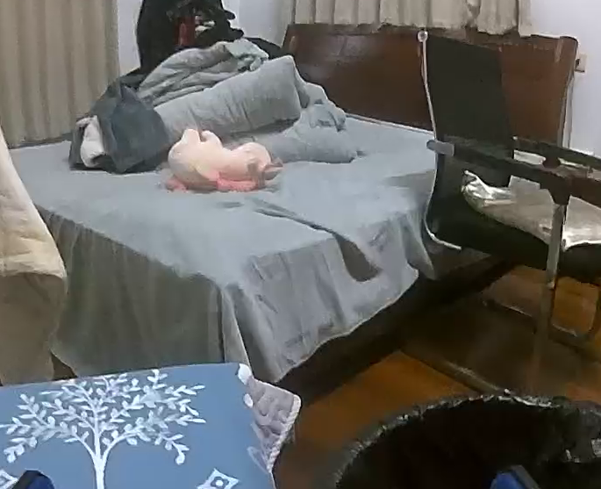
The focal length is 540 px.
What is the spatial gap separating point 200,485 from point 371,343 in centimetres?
109.4

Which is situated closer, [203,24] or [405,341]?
[405,341]

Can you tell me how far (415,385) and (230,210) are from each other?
0.67 m

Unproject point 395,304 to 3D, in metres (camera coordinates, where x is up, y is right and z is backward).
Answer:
(-0.161, 0.261, -1.460)

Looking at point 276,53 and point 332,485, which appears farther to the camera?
point 276,53

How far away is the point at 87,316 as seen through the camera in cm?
133.6

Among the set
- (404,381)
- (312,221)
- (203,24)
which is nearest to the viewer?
(312,221)

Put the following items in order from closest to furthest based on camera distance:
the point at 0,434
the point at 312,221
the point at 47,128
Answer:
the point at 0,434 < the point at 312,221 < the point at 47,128

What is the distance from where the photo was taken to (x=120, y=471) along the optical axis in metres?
0.40

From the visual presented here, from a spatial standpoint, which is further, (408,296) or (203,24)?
(203,24)

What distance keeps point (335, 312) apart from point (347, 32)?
222.3cm

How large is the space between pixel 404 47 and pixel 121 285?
2.18m

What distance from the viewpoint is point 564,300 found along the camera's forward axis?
6.277ft

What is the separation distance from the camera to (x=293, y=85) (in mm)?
1774

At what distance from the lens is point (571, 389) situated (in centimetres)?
138.2

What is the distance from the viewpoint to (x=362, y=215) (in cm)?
131.4

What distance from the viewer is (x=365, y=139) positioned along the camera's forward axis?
2.23 metres

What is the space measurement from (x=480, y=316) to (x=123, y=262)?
119.4 cm

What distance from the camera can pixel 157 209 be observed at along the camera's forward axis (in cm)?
123.3

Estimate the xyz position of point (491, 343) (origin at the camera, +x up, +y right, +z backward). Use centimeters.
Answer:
(-29.7, 60.3, -159.3)

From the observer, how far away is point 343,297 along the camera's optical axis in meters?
1.24

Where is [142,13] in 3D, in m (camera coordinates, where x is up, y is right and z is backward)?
(1.407, -0.913, -2.918)

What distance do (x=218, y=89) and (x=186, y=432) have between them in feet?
4.96
